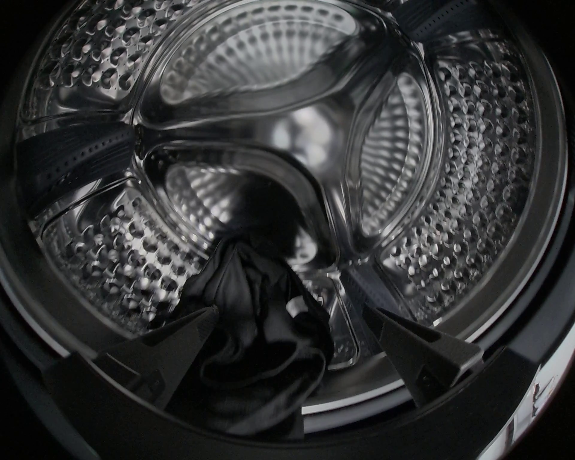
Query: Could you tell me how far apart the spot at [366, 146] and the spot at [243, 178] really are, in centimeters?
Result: 17.2
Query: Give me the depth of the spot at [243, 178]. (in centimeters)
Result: 19.5
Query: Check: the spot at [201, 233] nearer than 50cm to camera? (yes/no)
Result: Yes
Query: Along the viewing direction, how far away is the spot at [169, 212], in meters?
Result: 0.197
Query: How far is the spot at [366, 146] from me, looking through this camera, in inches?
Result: 7.1
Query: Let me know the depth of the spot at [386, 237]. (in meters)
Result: 0.271
